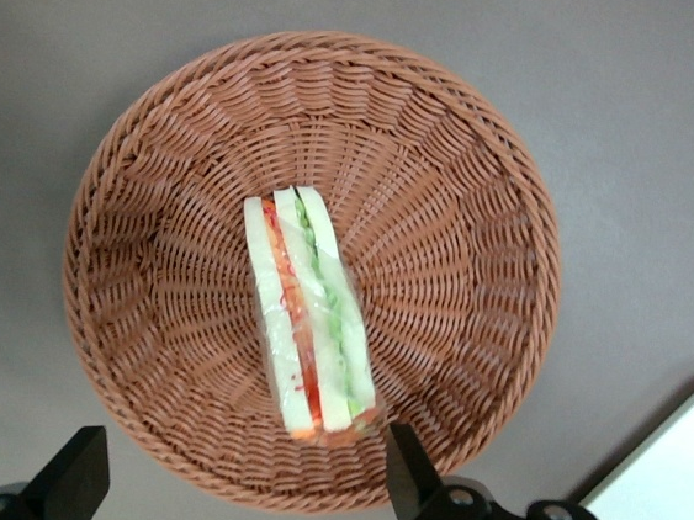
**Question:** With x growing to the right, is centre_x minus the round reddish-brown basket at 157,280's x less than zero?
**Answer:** no

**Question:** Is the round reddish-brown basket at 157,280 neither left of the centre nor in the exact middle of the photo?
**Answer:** no

